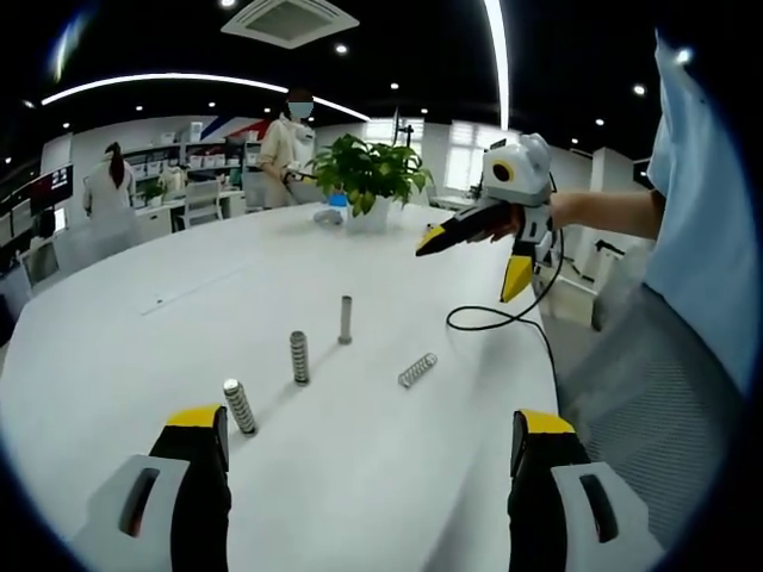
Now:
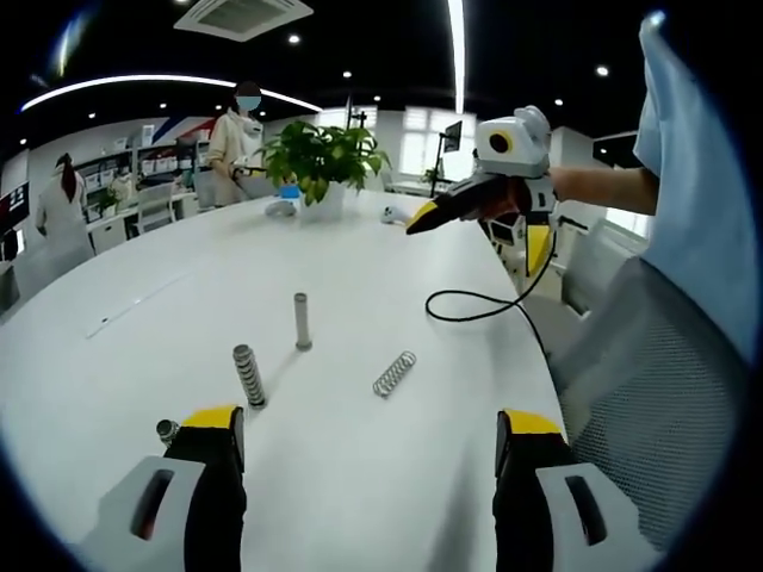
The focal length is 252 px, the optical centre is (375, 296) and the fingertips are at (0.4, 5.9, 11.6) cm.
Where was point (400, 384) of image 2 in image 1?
[421, 380]
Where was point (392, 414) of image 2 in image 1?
[413, 407]
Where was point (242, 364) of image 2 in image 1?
[296, 346]
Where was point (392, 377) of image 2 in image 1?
[416, 372]
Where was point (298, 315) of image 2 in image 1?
[343, 314]
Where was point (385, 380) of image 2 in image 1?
[409, 374]
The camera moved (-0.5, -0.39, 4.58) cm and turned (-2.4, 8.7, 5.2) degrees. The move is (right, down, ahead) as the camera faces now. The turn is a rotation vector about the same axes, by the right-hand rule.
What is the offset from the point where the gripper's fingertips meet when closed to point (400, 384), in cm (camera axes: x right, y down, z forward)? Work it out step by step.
In image 1: (421, 380)
Lens distortion: small
Without the rotation = (421, 380) rotated by (2.4, -8.7, -5.2) degrees = (389, 364)
Parallax in y = 364 - 384 = -20 px
Pixels from centre = 364 - 296 = 68 px
Depth = (focal length × move down - pixels from centre × move ahead) / parallax = (252 × (-0.39) - 68 × 4.58) / (-20) = (-98.28 - 311.44) / (-20) = -409.72 / (-20) = 20.5 cm
Right of the camera ≈ 2.1 cm
Down from the camera ≈ 7.5 cm
From the fingertips = (right, down, depth) - fingertips = (2.1, 7.5, 20.5) - (0.4, 5.9, 11.6) = (1.7, 1.6, 8.9) cm
Between the fingers? no
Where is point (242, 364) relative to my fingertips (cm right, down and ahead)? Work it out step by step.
In image 1: (296, 346)
Lens distortion: too large to triangulate
Estimated depth ≈ 14.6 cm
Right of the camera ≈ -8.8 cm
Down from the camera ≈ 4.5 cm
From the fingertips = (right, down, depth) - fingertips = (-8.8, 4.5, 14.6) - (0.4, 5.9, 11.6) = (-9.2, -1.4, 3.0) cm
Between the fingers? no
